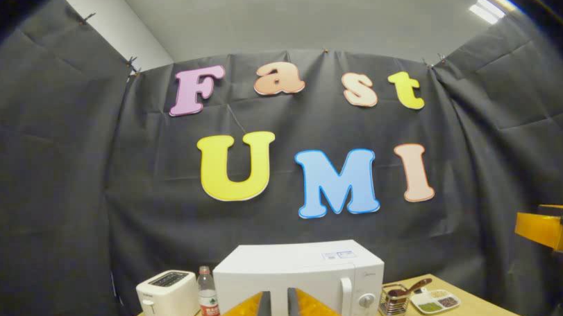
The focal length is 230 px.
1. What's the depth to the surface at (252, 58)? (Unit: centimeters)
121.1 cm
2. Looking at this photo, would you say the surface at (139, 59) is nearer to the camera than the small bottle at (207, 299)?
No
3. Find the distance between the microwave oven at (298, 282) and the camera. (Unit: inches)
17.6 in
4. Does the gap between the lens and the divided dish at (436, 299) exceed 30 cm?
Yes
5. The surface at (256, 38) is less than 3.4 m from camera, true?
Yes
